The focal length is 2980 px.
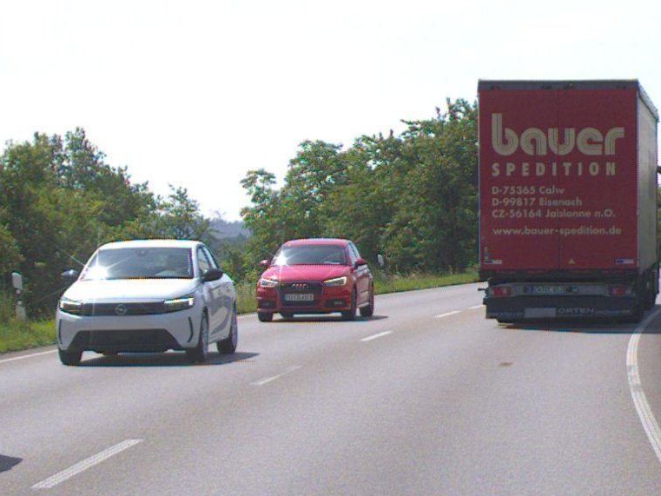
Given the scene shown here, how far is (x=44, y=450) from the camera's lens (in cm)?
2088

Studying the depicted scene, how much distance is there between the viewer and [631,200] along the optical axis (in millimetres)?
46264

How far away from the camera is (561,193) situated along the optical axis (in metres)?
46.4

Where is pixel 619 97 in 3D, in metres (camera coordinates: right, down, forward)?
(4.51, -2.33, 46.25)

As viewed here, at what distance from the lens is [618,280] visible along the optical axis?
4983 cm

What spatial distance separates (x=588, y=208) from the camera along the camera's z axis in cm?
4631

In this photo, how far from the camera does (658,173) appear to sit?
46.2m

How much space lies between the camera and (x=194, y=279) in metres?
36.2

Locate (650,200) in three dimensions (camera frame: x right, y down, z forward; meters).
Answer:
(4.97, -0.74, 46.19)

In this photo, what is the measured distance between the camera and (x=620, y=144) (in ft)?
152

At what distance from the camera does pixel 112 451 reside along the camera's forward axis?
20.8 metres

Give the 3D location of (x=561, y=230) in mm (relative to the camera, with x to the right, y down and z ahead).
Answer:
(3615, -268, 46425)
